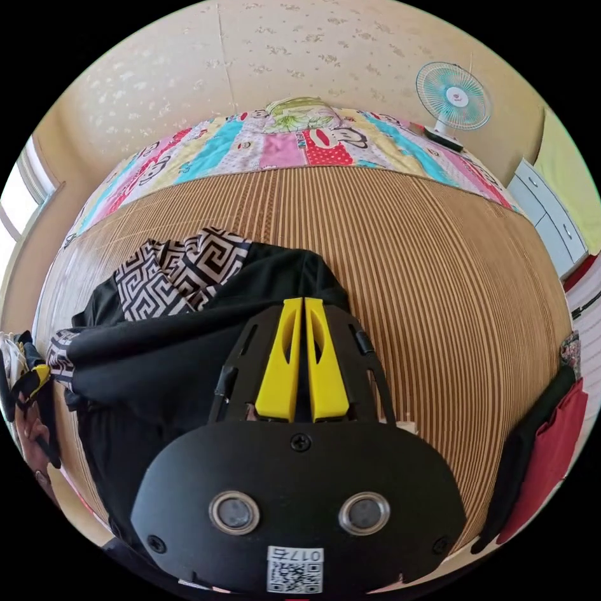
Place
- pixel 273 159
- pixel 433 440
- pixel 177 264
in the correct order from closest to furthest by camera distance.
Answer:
pixel 433 440 < pixel 177 264 < pixel 273 159

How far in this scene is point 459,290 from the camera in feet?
0.699

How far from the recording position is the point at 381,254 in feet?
0.790

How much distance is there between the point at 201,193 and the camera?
0.327 meters

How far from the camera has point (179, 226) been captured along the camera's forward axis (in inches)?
11.01

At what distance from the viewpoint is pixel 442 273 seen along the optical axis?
0.743ft

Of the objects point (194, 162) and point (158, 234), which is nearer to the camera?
point (158, 234)

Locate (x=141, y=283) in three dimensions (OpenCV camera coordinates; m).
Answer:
(-0.254, -0.030, 0.218)

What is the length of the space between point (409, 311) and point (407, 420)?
132 mm

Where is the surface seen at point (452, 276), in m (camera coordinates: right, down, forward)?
(0.244, -0.040, 0.223)

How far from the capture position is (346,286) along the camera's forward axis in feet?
0.725

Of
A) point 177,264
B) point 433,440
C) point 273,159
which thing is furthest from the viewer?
point 273,159

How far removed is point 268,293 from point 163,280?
0.166m

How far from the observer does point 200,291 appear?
0.702 ft

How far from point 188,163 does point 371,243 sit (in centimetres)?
62.6

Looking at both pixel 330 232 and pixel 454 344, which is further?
pixel 330 232

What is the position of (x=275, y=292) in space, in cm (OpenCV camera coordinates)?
(-3.0, -0.9, 21.2)

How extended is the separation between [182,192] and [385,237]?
0.464 meters

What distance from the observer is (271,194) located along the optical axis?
30.5 centimetres

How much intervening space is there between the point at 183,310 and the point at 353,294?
218 millimetres

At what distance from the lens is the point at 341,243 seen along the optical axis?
0.250m

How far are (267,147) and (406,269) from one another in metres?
0.533

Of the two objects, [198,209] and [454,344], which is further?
[198,209]
